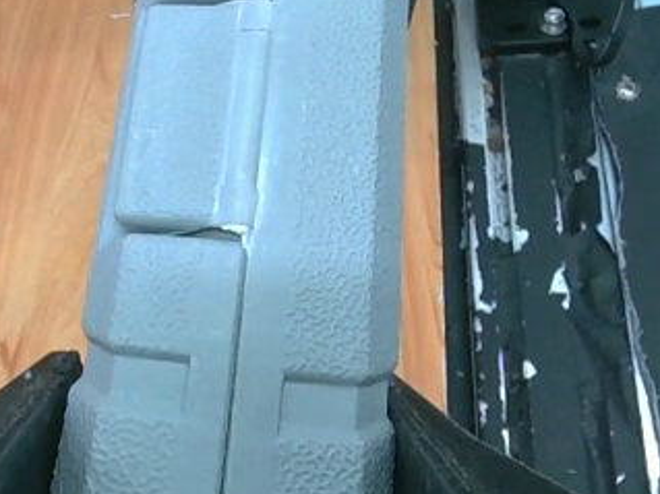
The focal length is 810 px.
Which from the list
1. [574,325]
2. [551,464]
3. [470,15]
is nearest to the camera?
[551,464]

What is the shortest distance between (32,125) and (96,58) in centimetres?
5.4

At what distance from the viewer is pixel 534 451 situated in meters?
0.333

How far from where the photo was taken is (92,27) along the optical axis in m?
0.465

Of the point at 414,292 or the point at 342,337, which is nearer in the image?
the point at 342,337

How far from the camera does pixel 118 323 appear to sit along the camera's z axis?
0.362ft

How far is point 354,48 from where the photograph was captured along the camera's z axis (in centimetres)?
13.0

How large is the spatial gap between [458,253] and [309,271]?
0.272m

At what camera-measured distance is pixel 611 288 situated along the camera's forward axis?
362mm

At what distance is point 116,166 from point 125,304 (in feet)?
0.079

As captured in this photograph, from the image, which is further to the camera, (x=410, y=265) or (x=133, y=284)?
(x=410, y=265)

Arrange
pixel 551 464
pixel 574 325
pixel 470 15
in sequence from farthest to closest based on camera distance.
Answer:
1. pixel 470 15
2. pixel 574 325
3. pixel 551 464

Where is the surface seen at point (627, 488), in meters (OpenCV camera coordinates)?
(0.114, 0.094, 0.323)

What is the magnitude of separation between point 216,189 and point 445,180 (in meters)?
0.292

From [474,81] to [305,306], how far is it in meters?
0.332

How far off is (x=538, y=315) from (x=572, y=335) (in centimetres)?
1.6

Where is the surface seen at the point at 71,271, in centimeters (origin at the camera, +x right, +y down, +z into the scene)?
(-12.8, 1.2, 38.8)

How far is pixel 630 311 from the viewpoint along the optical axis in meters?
0.355

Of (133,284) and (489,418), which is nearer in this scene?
(133,284)

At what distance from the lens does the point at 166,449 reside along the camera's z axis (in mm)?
103

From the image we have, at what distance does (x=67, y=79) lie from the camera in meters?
0.449

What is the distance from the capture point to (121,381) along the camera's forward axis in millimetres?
107

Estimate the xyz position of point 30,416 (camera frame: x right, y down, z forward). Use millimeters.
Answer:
(-41, 23, 106)
